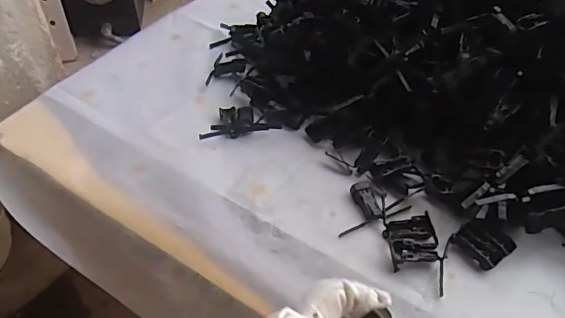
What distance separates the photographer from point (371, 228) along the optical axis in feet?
1.542

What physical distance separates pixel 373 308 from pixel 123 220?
288 millimetres

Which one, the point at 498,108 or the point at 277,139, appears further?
the point at 277,139

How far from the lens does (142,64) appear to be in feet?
2.159

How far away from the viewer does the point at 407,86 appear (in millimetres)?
514

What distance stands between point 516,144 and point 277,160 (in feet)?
0.833

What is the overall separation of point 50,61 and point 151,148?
26.8cm

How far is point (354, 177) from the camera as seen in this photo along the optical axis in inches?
20.47

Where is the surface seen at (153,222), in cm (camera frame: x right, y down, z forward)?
(-12.8, 6.3, 45.9)

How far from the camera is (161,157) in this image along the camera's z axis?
52.4cm

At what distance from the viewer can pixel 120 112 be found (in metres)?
0.582

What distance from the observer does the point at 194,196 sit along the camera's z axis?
488mm

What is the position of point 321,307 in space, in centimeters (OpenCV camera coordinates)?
(2.2, 8.3, 25.9)

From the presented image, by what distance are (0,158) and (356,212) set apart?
40.8 centimetres

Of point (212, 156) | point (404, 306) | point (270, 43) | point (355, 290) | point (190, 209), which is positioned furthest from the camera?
point (270, 43)

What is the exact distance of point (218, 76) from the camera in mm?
647

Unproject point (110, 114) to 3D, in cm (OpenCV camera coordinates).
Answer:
(-21.4, -5.5, 57.8)

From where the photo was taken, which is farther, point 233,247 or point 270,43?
point 270,43

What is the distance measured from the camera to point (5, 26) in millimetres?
599

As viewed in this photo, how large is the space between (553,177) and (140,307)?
431mm

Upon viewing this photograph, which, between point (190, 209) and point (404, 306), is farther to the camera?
point (190, 209)

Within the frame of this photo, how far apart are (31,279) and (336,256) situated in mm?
674

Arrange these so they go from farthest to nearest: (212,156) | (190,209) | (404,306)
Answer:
(212,156), (190,209), (404,306)
